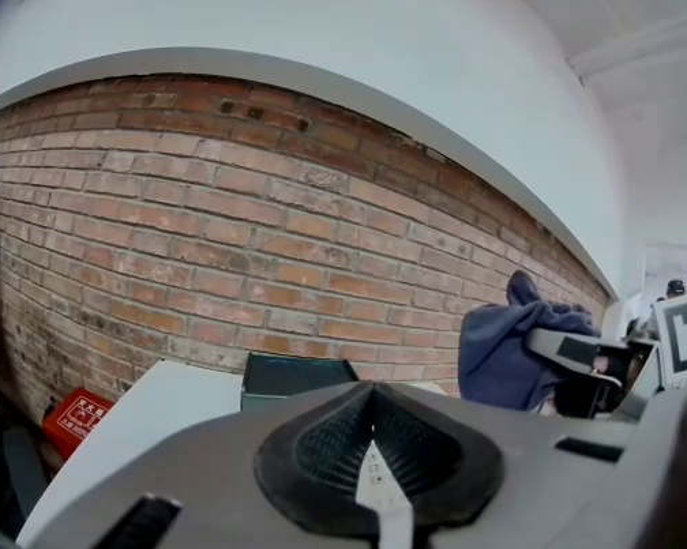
Q1. Does pixel (435, 93) lie farther from the camera than pixel (487, 264)? Yes or no?
A1. No.

Q2. What's the camera's distance to pixel (340, 177)? [cm] Round it. Answer in a sentence.
A2. The camera is 48 cm from pixel (340, 177).

Q3. So how far away from us is pixel (522, 338) in this picture? [cm] Round it. Answer in a sentence.
A3. Its depth is about 16 cm.

Q4. Work out how far pixel (485, 190) is from the camera's viewpoint. [cm] Round it. Answer in a sentence.
A4. Pixel (485, 190) sits about 57 cm away.

Q5. What is the depth value of pixel (434, 338)? [cm] Round it. Tell me briefly.
A5. Estimated at 59 cm.

Q6. Quick one: depth of pixel (311, 108)? [cm] Round it. Answer in a sentence.
A6. Pixel (311, 108) sits about 44 cm away.

